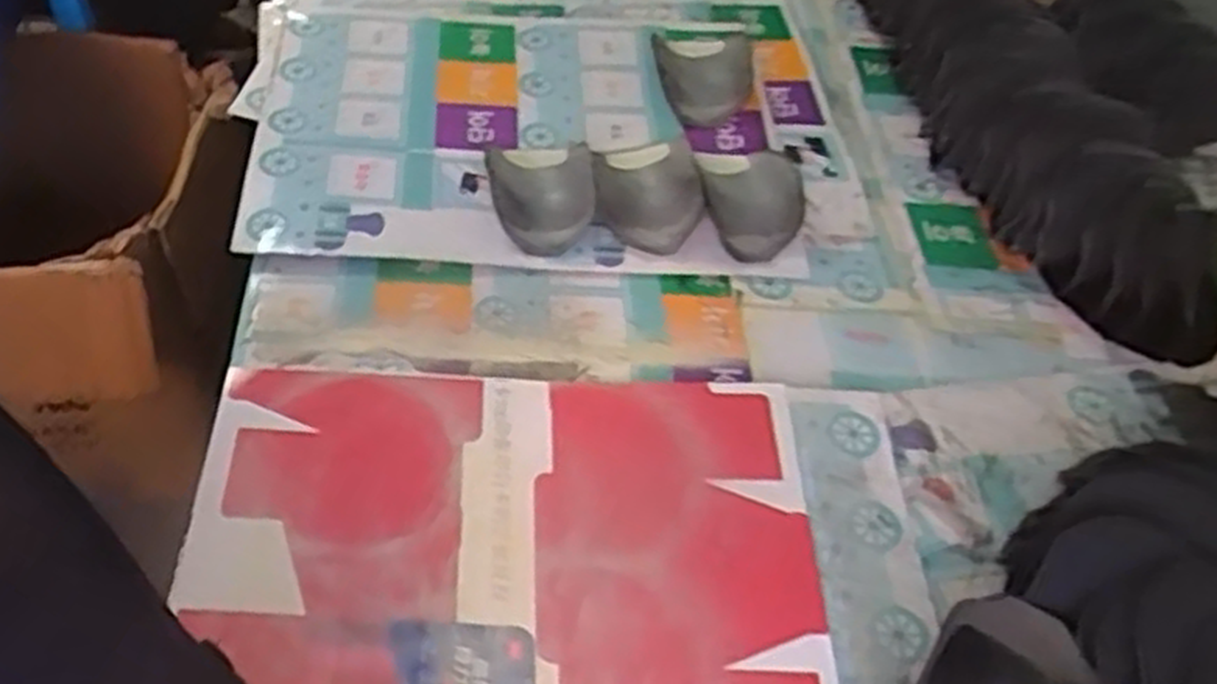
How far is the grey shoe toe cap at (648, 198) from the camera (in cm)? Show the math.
Endpoints: (659, 142), (659, 256)
Physical size: about 11.0 cm
Size in the image = 256 - 142 = 114 px
Focal length: about 1010 px
Distance = focal length * physical size / size in the image = 1010 * 11.0 / 114 = 97.5 cm
